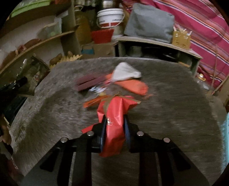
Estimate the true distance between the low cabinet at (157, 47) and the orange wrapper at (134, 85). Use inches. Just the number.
28.1

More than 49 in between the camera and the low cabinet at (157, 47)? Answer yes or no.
no

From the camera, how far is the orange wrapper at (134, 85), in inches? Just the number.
9.1

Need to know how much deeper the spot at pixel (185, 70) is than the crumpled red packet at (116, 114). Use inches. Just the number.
7.6

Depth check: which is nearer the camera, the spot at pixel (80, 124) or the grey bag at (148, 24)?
spot at pixel (80, 124)

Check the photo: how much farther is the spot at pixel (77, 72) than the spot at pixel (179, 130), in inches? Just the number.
8.2

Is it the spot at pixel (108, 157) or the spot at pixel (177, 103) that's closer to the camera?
spot at pixel (108, 157)

